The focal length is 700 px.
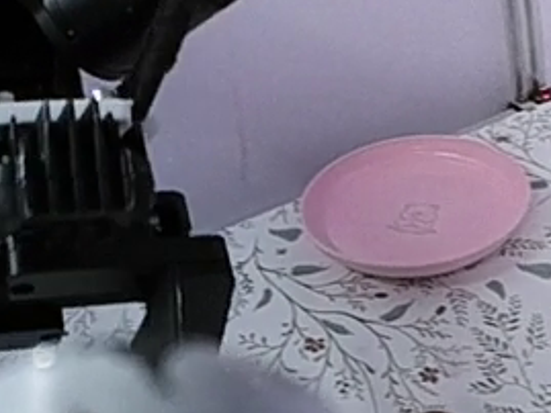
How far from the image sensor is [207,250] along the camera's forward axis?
216 mm

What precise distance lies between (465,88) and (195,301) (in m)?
0.640

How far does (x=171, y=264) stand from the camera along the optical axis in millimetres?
209

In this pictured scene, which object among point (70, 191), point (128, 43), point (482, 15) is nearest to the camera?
point (70, 191)

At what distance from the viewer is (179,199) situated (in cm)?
22.8

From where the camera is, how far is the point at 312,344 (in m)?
0.501

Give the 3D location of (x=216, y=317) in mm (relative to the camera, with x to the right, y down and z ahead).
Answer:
(-18, 34, 211)

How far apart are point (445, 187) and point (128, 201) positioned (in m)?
0.523

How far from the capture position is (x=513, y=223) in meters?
0.530

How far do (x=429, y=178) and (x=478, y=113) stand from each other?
0.203 m

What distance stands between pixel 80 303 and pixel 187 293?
35mm

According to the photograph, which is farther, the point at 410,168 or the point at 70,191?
the point at 410,168

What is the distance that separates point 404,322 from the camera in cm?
50.0

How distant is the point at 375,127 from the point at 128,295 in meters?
0.572

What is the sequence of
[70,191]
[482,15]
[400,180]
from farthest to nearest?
[482,15] > [400,180] > [70,191]

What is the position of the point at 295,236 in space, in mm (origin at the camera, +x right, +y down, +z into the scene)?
(18, 26, 625)

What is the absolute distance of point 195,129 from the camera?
0.680 metres

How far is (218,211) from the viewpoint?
724 millimetres

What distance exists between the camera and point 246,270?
59.7cm

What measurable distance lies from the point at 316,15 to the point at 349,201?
190 mm

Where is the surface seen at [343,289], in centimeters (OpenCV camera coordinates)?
(5.4, 6.4, 54.6)
